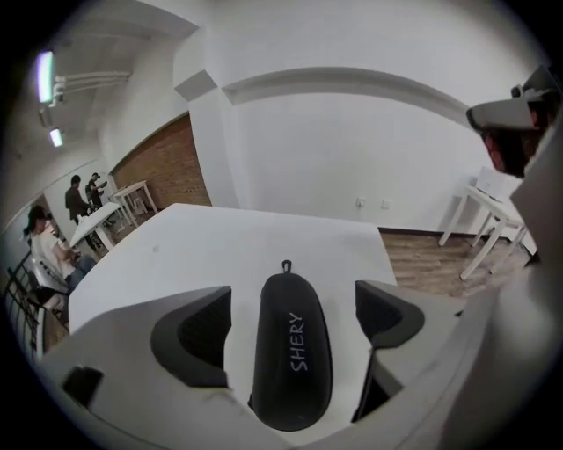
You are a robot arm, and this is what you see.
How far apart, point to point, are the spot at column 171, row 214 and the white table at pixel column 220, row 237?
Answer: 27.2 centimeters
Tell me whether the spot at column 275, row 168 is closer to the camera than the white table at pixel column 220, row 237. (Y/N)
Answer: N
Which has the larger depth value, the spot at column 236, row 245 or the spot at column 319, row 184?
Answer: The spot at column 319, row 184
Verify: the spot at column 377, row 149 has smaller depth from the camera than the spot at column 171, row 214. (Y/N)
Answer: N
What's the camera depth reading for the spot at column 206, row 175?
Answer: 107.1 centimeters
